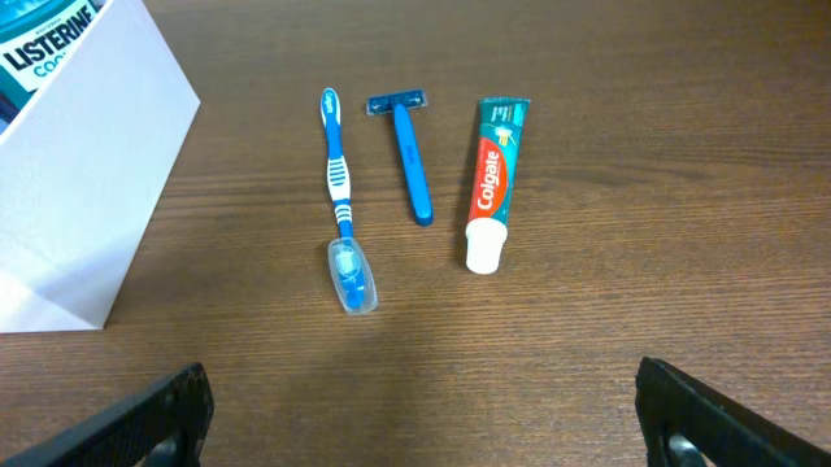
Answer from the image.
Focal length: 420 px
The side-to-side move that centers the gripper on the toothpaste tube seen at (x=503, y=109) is 6.0 cm to the right.
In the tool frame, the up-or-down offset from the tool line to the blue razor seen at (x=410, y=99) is 3.2 cm up.
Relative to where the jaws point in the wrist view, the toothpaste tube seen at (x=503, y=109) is 2.9 cm up.
